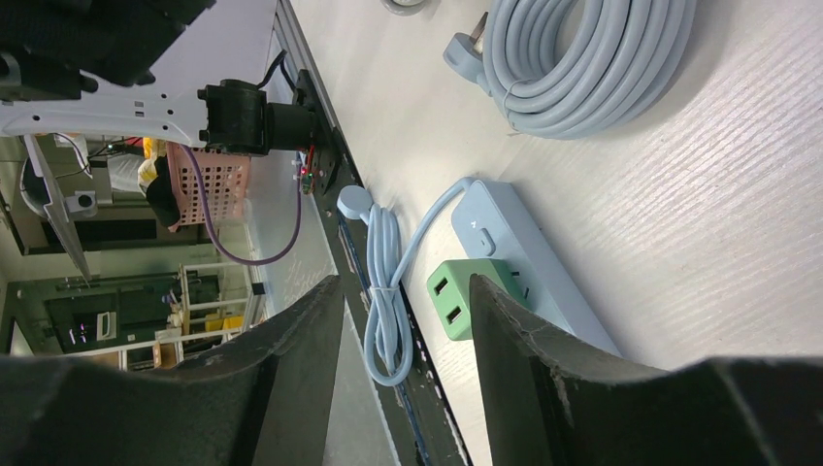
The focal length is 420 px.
[request] Which is closer to the hand's fingertips, the pale blue power strip or the green USB charger plug?
[reply] The green USB charger plug sits closer.
